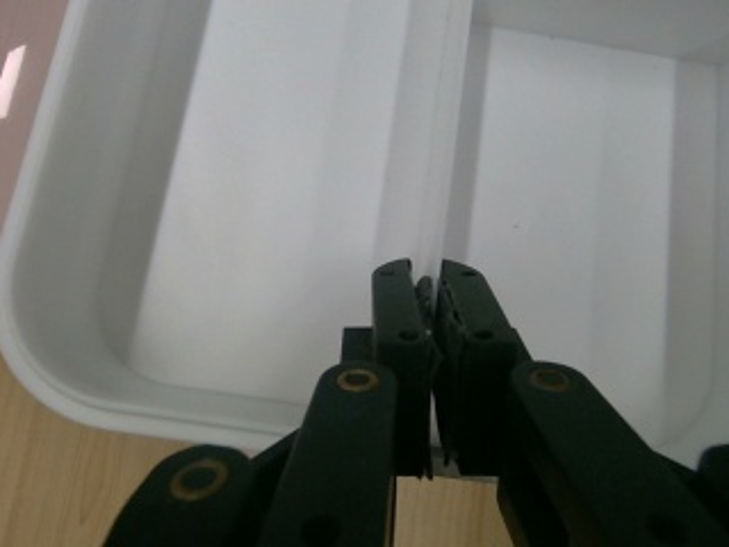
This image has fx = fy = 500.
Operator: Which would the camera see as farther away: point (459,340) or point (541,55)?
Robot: point (541,55)
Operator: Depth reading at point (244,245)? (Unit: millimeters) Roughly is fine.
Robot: 179
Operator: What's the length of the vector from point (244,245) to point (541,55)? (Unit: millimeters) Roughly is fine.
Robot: 143
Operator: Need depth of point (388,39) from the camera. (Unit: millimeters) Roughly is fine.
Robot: 198
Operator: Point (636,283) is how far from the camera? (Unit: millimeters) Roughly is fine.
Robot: 186
